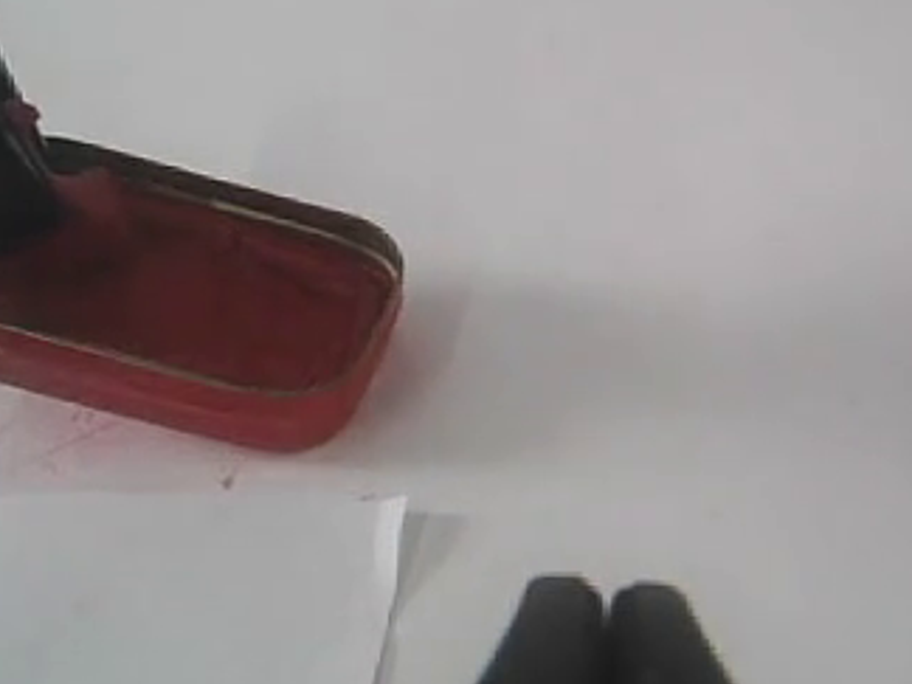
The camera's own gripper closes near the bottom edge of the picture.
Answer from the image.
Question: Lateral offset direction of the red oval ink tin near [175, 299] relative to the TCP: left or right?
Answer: Left

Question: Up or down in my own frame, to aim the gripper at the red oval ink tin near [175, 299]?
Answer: Down

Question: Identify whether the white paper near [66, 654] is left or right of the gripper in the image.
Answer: Left

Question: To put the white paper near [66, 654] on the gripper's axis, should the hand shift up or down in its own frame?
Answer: Down

